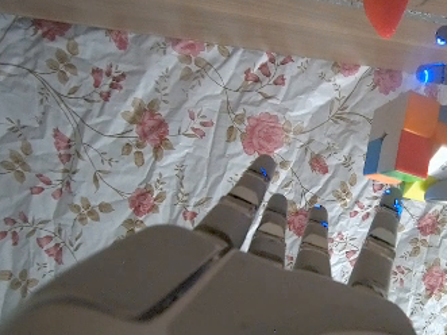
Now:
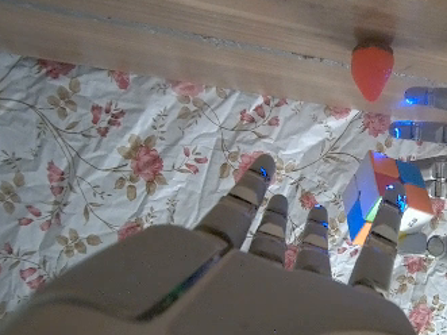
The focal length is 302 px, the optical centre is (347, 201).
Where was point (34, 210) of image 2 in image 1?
[44, 178]
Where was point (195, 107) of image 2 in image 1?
[197, 67]
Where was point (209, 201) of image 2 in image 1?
[217, 167]
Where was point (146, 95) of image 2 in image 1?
[146, 55]
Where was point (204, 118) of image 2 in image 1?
[207, 78]
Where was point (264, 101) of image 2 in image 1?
[268, 59]
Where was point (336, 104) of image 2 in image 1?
[345, 60]
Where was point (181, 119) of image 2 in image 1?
[184, 81]
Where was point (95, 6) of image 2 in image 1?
out of view
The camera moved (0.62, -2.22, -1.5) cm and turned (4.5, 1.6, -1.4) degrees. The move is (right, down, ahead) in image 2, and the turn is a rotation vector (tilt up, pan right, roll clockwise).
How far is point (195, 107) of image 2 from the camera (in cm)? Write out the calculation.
Match in image 1: (197, 67)
Lens distortion: small, but non-square pixels can throw off triangulation
Depth: about 56.1 cm
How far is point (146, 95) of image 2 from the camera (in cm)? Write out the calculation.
Match in image 1: (146, 55)
Lens distortion: small, but non-square pixels can throw off triangulation
Depth: about 54.1 cm
